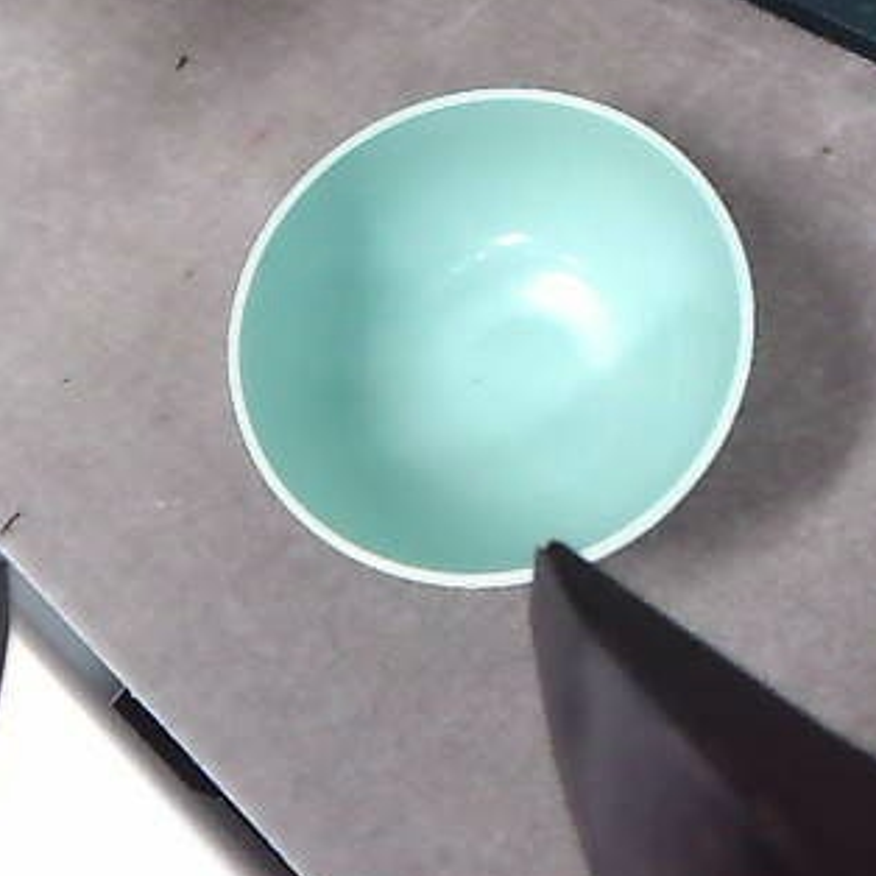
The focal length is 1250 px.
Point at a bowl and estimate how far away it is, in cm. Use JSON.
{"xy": [495, 305], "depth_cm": 34.5}
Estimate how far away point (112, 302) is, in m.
0.391
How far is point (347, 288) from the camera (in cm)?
33.7
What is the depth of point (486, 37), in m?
0.379
